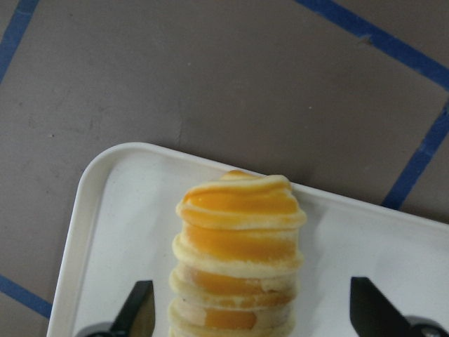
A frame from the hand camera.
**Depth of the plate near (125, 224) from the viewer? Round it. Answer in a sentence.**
It's 19 centimetres away.

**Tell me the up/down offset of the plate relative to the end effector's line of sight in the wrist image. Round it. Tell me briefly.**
Should be 2 centimetres up.

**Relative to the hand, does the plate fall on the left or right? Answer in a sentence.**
Pretty sure it's left.

